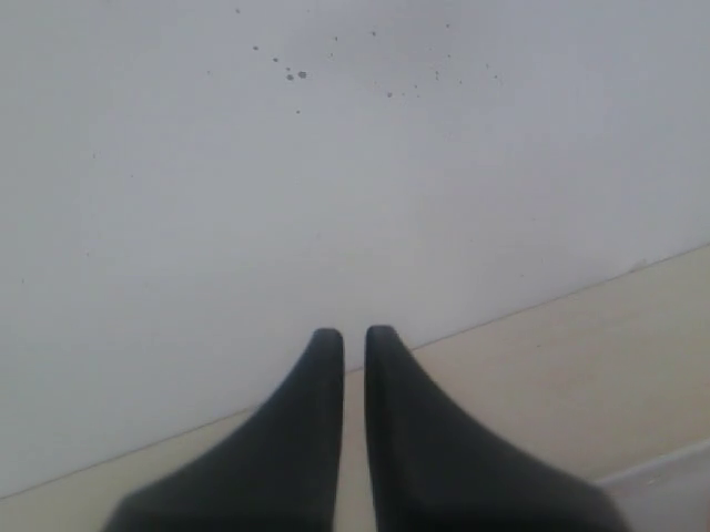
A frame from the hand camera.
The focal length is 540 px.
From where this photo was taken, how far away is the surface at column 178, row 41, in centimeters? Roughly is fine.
Roughly 38cm from the viewpoint.
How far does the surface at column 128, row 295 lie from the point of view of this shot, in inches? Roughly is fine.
19in.
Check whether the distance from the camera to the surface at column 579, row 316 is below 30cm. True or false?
false
